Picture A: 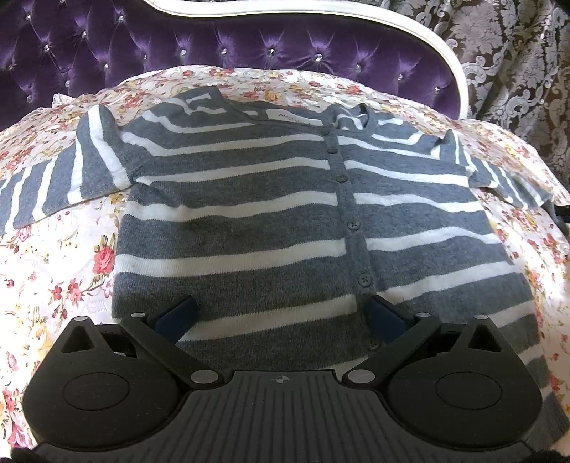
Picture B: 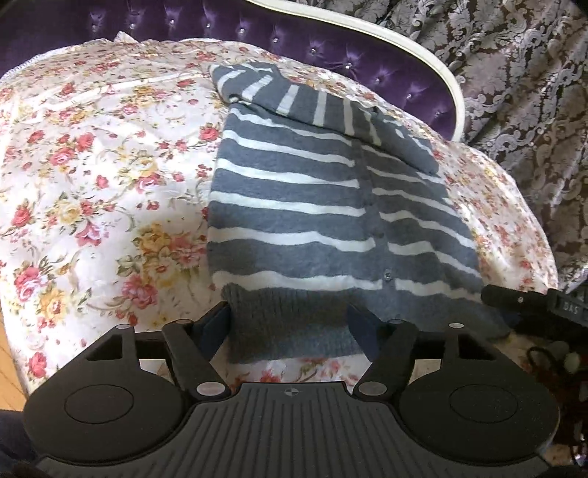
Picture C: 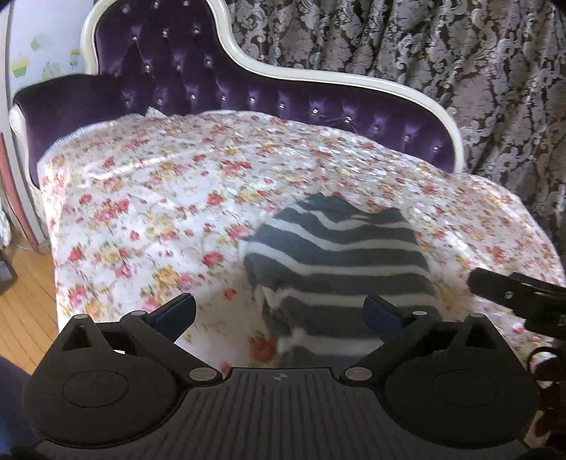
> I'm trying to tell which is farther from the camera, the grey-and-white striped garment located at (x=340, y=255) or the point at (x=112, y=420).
Probably the grey-and-white striped garment located at (x=340, y=255).
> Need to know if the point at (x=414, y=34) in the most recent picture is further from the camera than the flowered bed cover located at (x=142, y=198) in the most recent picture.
Yes.
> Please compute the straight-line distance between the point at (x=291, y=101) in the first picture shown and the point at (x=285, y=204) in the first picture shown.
Best guess: 9.5in.
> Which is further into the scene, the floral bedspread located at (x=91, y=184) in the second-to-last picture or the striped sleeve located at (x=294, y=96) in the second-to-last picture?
The striped sleeve is the more distant one.
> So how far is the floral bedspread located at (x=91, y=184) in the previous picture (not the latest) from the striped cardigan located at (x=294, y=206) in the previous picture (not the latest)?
About 6.9in apart.
